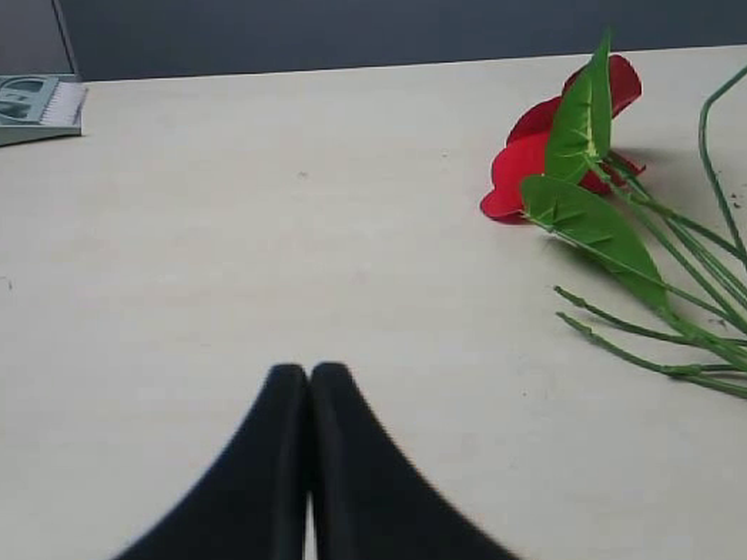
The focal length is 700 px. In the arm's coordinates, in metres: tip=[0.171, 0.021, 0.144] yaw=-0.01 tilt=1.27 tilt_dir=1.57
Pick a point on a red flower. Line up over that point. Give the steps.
Red flower: pixel (522, 158)
Where the gripper would land: below the image
Gap right in the image ≈ 0.132 m
Gap up in the image ≈ 0.300 m
Image right, in the arm's axes = (cos(yaw), sin(yaw)) = (cos(-0.01), sin(-0.01)) = (1.000, -0.010)
Image up, in the arm's axes = (-sin(yaw), cos(yaw)) = (0.010, 1.000)
Move = gap right × image right + gap up × image up = 0.132 × (1.000, -0.010) + 0.300 × (0.010, 1.000) = (0.135, 0.299) m
Goal = tip + move = (0.171, 0.021) + (0.135, 0.299) = (0.306, 0.320) m
Distance to move = √(0.135² + 0.299²) = 0.328 m
Lined up before the move (within 0.02 m)? 0.328 ≥ 0.02, so no
